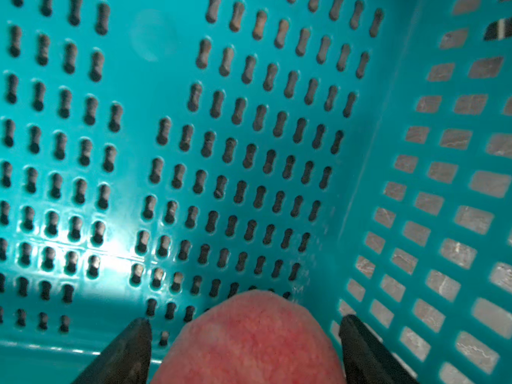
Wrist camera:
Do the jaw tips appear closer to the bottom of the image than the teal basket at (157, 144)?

yes

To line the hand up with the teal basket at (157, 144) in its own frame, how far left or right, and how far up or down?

37 mm left / 58 mm up

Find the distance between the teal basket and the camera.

roughly 105 mm

